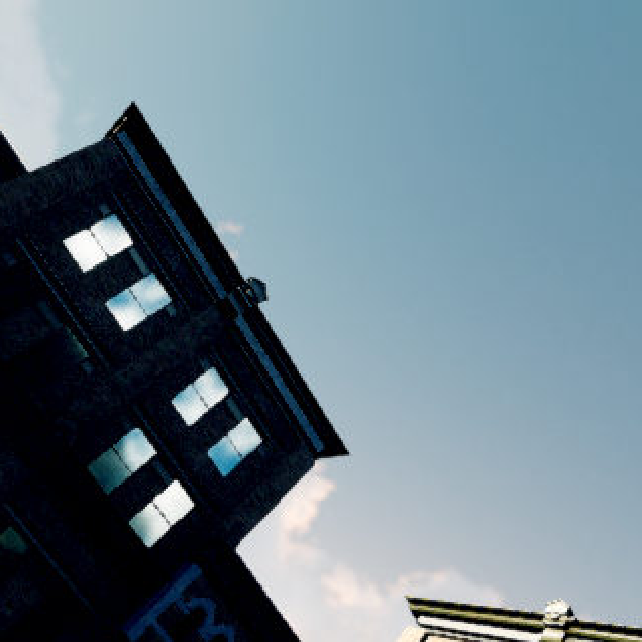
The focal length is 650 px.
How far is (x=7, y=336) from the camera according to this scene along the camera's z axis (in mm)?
15037

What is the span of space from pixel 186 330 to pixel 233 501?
506cm

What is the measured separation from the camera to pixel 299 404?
19878 millimetres

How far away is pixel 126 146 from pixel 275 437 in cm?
913

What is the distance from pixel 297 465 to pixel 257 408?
220 centimetres

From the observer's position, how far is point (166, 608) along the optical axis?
15.1 meters

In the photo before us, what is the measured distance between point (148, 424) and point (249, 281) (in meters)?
5.17

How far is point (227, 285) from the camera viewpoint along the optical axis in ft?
62.7

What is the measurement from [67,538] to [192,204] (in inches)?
380

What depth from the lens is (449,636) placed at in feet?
66.7

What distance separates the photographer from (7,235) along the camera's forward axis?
15695mm

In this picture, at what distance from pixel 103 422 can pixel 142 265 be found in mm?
4469

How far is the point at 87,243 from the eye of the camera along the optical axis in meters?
17.1

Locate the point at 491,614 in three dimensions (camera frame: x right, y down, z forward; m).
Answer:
(5.43, 9.44, 19.80)

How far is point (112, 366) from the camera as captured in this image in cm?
1634

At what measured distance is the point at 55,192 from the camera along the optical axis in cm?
1653

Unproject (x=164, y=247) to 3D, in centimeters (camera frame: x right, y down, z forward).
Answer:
(-446, -196, 1848)

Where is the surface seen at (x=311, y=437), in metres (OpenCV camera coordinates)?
(-0.34, 3.71, 19.93)
